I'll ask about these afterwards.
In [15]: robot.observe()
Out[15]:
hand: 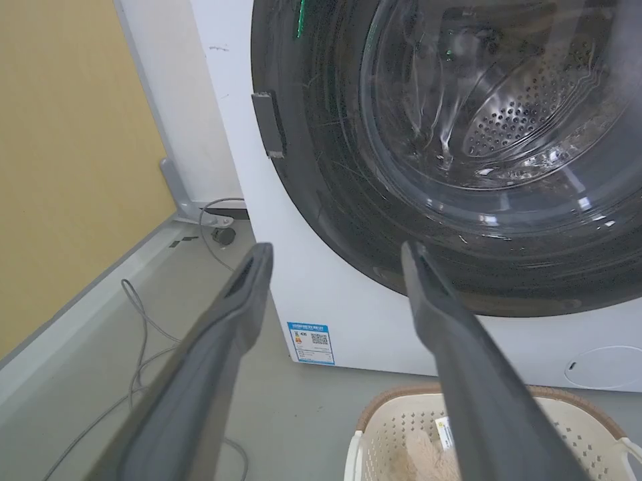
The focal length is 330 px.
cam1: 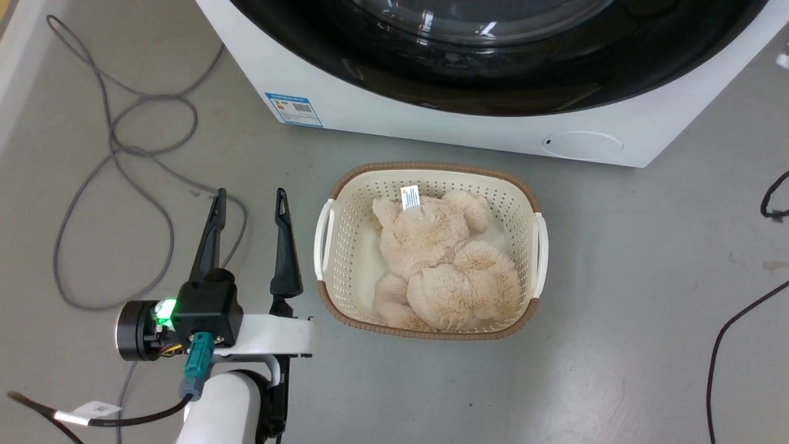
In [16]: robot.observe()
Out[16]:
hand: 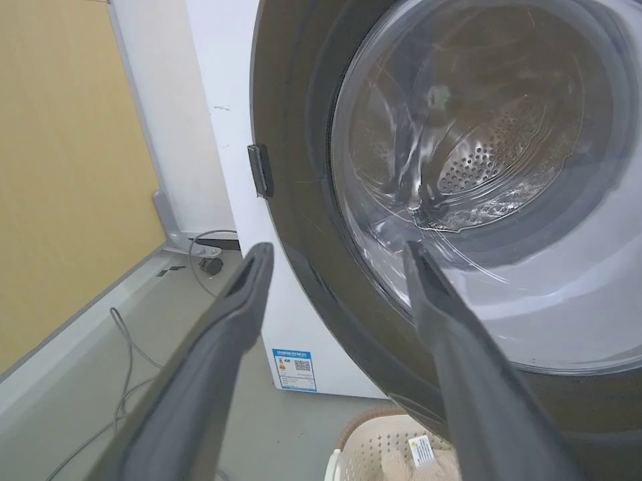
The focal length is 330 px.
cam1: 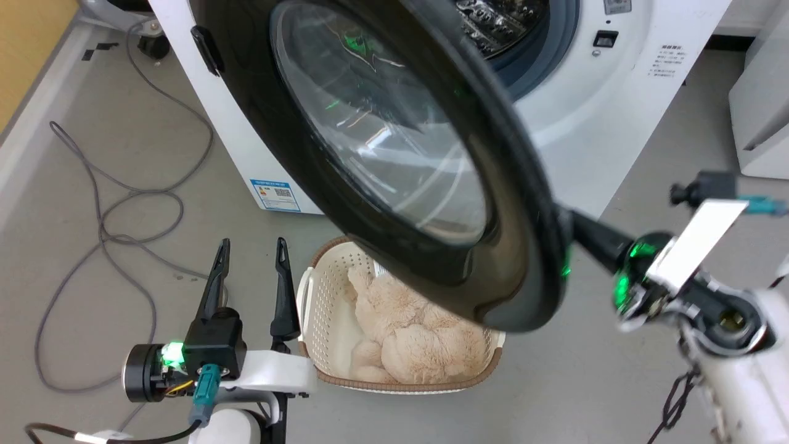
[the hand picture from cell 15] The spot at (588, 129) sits 12 inches from the camera.
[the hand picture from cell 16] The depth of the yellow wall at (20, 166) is 27 inches.
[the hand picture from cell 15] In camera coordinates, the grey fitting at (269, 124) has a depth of 12 inches.
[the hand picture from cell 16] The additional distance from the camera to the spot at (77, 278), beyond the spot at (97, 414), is 6 inches.
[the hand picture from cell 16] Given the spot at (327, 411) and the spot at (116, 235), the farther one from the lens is the spot at (116, 235).
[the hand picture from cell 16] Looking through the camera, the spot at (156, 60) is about 35 inches away.
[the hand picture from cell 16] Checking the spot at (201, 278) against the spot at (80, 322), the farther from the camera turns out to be the spot at (201, 278).
